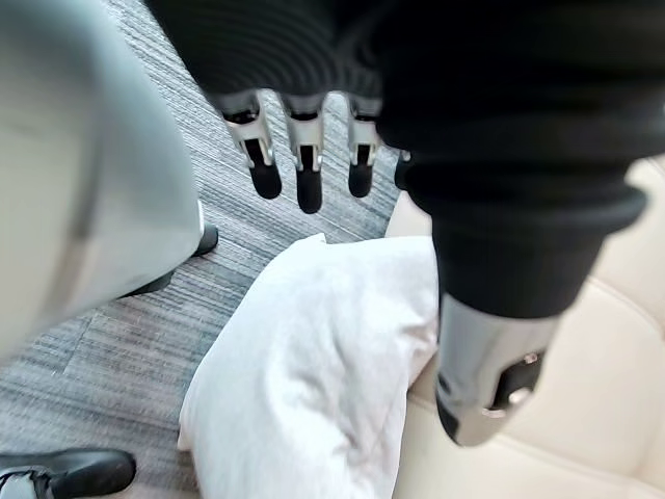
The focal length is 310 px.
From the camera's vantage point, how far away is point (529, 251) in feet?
0.171

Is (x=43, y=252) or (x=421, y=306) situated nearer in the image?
(x=43, y=252)

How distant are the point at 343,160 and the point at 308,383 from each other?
0.526 metres

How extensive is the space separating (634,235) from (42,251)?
1.869ft

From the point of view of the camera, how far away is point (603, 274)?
366 mm

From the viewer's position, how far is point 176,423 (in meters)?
0.509

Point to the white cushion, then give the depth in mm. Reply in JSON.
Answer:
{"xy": [311, 353], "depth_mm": 297}

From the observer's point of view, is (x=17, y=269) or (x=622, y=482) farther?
(x=622, y=482)

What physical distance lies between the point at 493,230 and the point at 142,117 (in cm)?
16.6

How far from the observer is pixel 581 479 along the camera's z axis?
1.059 feet

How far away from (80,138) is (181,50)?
84 millimetres

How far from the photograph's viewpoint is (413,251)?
12.18 inches

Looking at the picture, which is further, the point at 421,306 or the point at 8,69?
the point at 421,306

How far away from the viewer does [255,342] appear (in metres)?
0.341

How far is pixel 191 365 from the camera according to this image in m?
0.525

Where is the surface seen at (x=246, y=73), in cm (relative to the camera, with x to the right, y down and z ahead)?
(-2.2, -4.2, 7.1)

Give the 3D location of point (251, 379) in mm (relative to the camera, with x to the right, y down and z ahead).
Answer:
(-91, 123, 315)

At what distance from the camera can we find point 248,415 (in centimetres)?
29.8
